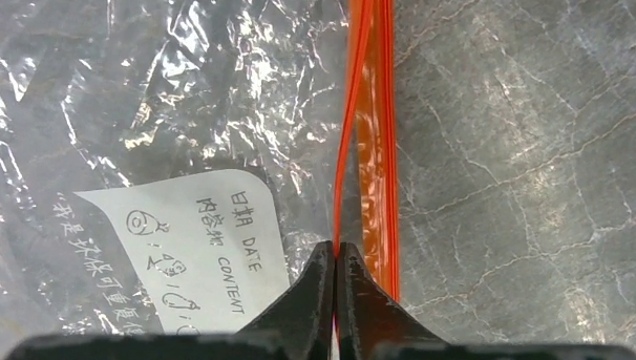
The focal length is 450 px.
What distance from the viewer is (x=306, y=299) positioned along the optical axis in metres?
0.097

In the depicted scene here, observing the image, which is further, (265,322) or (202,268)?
(202,268)

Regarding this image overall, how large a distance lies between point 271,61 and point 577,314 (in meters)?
0.137

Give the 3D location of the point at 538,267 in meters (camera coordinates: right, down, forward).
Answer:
(0.076, 0.030, 0.151)

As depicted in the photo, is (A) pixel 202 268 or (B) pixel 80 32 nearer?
(B) pixel 80 32

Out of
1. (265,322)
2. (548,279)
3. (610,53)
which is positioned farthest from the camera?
(548,279)

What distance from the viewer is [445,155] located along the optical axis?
14.2 cm

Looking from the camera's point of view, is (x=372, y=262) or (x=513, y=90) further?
(x=372, y=262)

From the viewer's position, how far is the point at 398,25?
0.130 metres

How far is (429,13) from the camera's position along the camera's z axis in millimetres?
128

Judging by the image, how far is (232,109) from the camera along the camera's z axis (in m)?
0.146

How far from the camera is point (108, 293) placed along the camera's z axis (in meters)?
0.179

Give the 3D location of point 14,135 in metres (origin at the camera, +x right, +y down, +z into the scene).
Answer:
(-0.103, -0.015, 0.159)

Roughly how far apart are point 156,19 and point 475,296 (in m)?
0.139

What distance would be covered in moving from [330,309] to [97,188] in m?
0.106

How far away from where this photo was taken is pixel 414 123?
14.0 cm

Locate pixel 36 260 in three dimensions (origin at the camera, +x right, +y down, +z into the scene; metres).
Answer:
(-0.108, 0.031, 0.177)

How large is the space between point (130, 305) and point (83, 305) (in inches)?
0.78

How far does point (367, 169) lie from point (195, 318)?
9.2 centimetres

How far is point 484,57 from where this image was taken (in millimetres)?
130

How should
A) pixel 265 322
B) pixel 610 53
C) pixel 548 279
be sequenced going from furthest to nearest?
pixel 548 279
pixel 610 53
pixel 265 322

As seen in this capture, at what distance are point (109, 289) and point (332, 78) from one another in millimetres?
119

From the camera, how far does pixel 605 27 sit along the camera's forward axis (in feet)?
0.403
